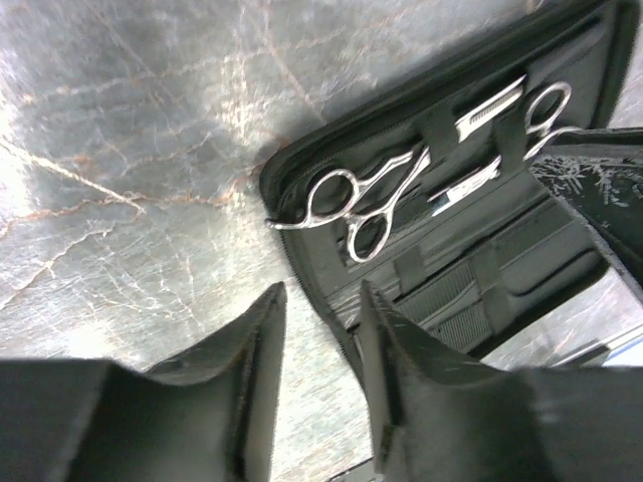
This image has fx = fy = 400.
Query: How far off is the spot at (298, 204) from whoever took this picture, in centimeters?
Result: 17.2 cm.
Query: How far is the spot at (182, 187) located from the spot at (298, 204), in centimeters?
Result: 4.8 cm.
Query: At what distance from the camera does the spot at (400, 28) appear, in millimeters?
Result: 164 mm.
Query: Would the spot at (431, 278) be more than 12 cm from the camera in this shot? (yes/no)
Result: Yes.
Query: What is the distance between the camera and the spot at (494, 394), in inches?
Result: 1.4 in.
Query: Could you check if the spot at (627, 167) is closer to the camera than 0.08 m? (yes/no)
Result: No.
